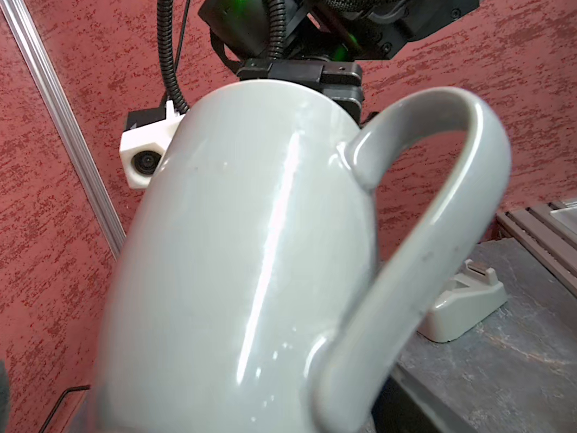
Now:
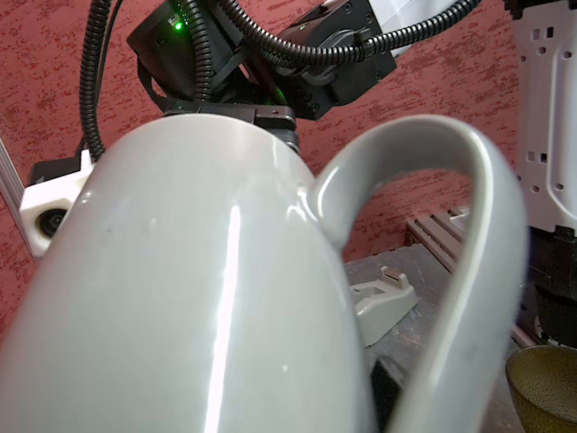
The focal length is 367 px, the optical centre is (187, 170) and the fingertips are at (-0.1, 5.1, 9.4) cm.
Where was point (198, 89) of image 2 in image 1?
[271, 48]
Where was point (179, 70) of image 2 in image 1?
[248, 32]
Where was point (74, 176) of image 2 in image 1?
[162, 124]
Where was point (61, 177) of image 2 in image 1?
[150, 124]
